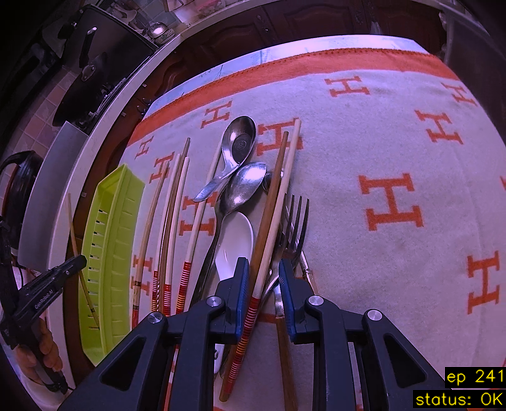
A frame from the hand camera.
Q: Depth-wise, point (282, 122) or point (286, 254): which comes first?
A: point (286, 254)
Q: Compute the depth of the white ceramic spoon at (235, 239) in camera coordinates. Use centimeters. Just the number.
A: 16
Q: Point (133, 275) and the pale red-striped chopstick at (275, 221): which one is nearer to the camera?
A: pale red-striped chopstick at (275, 221)
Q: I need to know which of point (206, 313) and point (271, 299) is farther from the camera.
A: point (271, 299)
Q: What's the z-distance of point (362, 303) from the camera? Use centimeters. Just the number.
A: 11
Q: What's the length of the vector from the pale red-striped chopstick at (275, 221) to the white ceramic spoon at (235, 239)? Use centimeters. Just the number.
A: 4
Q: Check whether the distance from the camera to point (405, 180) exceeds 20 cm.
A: nope
